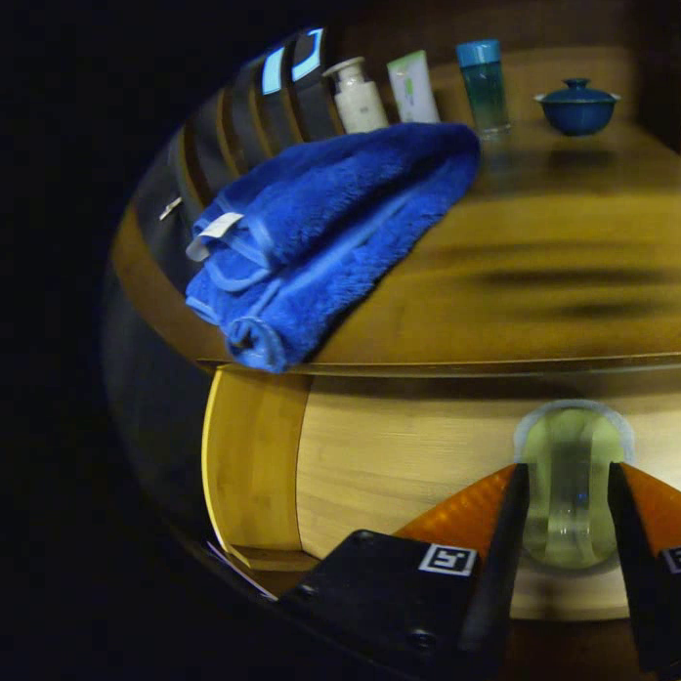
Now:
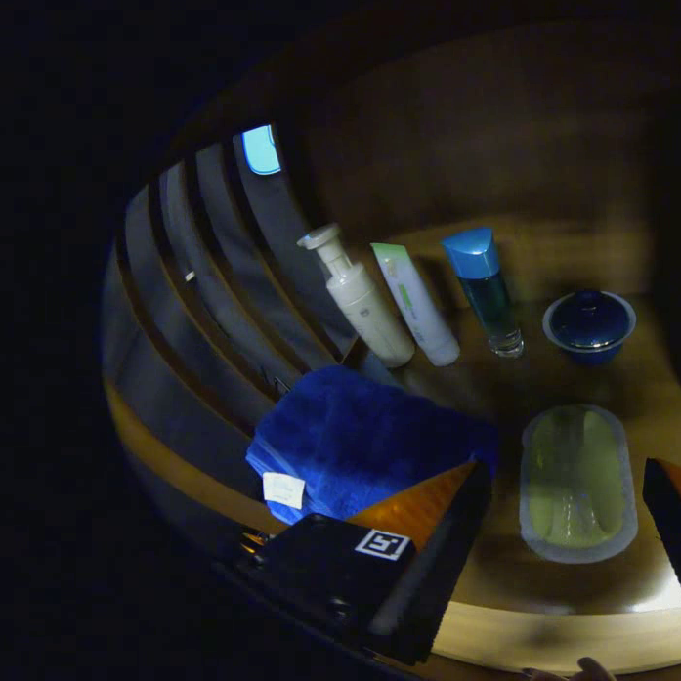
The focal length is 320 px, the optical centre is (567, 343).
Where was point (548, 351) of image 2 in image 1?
[535, 130]
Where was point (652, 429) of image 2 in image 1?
[643, 169]
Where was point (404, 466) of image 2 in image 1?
[372, 149]
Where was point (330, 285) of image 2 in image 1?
[338, 96]
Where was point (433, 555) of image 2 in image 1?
on the gripper
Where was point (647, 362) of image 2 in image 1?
[633, 140]
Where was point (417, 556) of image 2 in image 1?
on the gripper
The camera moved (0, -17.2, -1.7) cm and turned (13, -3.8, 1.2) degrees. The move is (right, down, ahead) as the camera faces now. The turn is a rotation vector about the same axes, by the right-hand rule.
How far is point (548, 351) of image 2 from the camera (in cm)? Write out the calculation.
Match in image 1: (535, 130)
Lens distortion: too large to triangulate
Depth by eye ≈ 30.1 cm
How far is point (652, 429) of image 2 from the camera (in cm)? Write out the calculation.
Match in image 1: (643, 169)
Lens distortion: too large to triangulate
Depth by eye ≈ 23.0 cm
